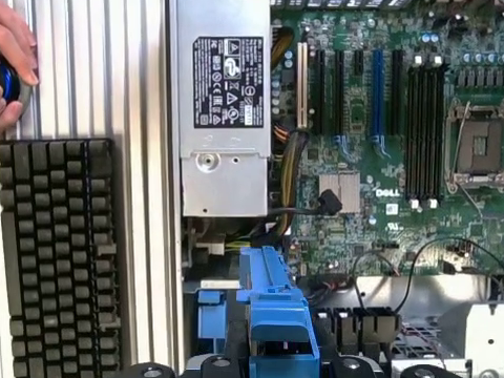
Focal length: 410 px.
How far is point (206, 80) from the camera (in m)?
0.297
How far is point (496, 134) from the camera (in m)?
0.450
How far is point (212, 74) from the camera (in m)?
0.297
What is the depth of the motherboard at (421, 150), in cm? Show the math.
Physical span ≈ 25.8 cm
Edge pixels: (418, 4), (424, 242)
Span in the image = √((424 − 418)² + (242 − 4)²) = 238 px
Depth = focal length × physical span / span in the image = 410 × 25.8 / 238 = 44.4 cm
